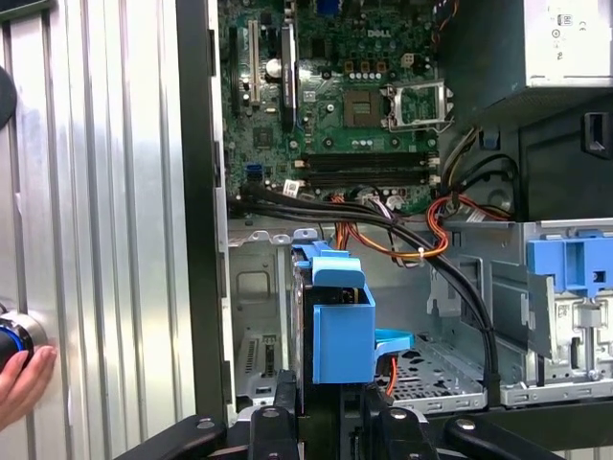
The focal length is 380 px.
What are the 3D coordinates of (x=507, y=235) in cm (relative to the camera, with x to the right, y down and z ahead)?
(16.6, 0.1, 31.2)

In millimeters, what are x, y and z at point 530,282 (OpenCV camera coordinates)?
(168, 36, 282)

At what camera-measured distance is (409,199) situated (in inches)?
16.96

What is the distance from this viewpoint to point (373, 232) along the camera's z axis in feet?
1.45

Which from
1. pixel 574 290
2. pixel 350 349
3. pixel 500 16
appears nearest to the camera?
pixel 350 349

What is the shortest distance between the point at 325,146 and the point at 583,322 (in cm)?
28.6

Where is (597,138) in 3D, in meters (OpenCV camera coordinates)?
(0.233, -0.077, 0.300)

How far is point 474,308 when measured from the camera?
0.32m

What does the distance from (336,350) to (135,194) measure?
362 mm

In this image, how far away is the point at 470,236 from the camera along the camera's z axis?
0.37 m

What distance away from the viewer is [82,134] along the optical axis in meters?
0.41

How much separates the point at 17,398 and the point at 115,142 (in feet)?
0.91

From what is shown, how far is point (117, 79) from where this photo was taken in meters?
0.41

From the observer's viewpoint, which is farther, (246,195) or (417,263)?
(417,263)

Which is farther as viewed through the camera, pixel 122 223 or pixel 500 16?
pixel 122 223

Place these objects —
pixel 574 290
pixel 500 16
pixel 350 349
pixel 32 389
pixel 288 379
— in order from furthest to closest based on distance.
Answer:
pixel 32 389 > pixel 500 16 > pixel 574 290 > pixel 288 379 > pixel 350 349

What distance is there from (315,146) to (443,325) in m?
0.25

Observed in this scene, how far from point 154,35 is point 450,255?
402mm

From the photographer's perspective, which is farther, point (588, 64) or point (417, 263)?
point (417, 263)

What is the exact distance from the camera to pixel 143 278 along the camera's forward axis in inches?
16.43

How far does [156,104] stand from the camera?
41.5cm

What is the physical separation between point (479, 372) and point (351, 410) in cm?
27.4

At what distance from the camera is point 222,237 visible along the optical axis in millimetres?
263
